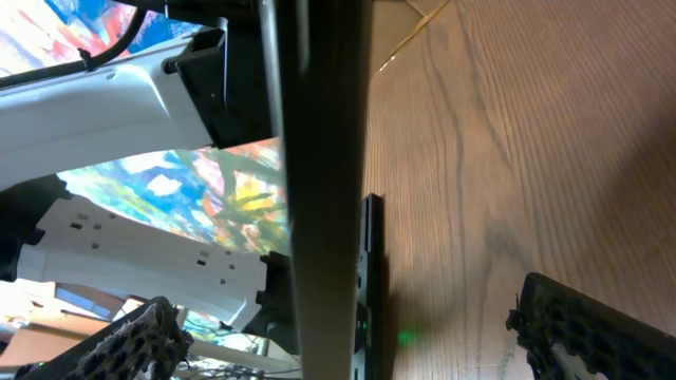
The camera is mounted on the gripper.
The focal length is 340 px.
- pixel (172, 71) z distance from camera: 7.1 in
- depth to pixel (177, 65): 6.9 in
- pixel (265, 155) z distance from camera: 42.0 in
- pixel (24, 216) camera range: 10.0 in
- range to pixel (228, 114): 7.6 in
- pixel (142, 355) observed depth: 3.0 in
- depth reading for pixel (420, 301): 15.3 in
